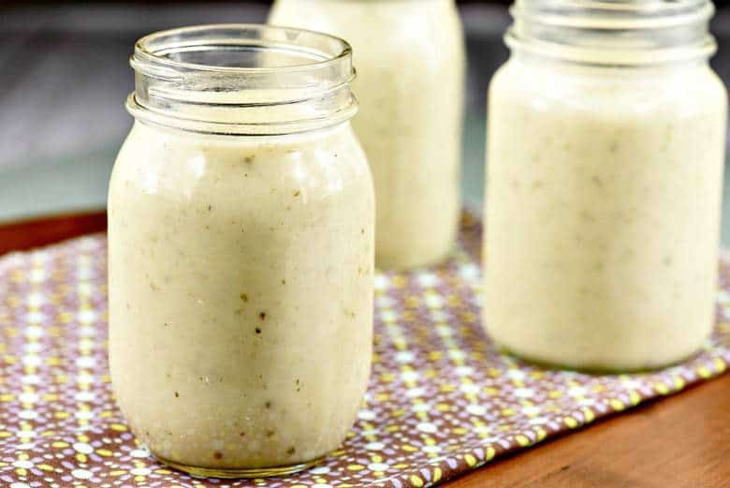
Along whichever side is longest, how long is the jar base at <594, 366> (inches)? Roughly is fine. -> 3 inches.
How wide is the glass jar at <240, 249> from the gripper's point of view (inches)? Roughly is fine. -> 3 inches.
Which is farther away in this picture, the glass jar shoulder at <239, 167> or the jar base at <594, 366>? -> The jar base.
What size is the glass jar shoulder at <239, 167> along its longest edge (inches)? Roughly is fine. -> 3 inches.
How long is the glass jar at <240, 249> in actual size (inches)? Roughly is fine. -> 5 inches.
